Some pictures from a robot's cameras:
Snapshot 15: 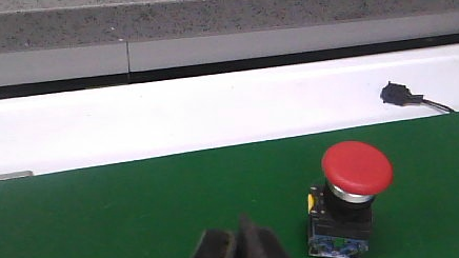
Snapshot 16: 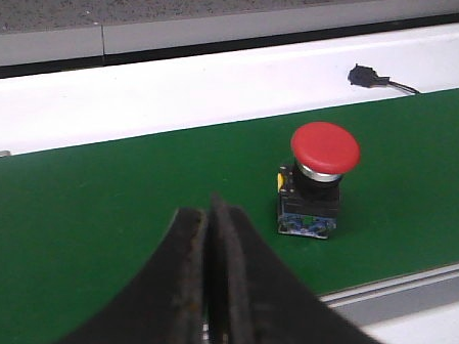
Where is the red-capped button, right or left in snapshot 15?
right
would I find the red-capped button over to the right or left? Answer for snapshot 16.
right
